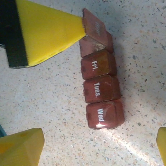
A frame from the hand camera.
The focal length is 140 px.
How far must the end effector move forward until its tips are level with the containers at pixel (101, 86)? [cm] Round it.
7 cm
